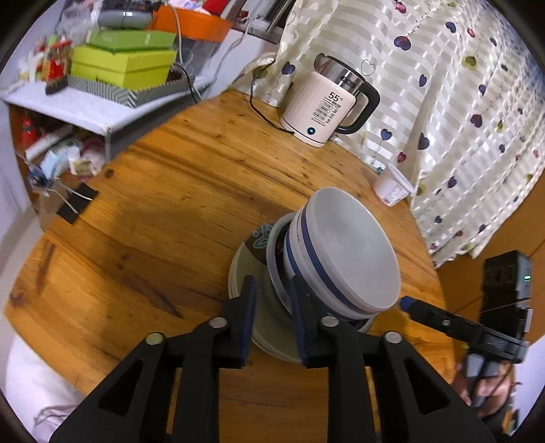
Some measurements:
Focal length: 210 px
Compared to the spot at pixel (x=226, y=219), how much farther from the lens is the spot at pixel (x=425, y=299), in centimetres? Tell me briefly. 11.9 cm behind.
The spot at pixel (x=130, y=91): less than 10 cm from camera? No.
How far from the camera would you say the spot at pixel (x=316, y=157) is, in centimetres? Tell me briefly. The depth is 47.5 cm.
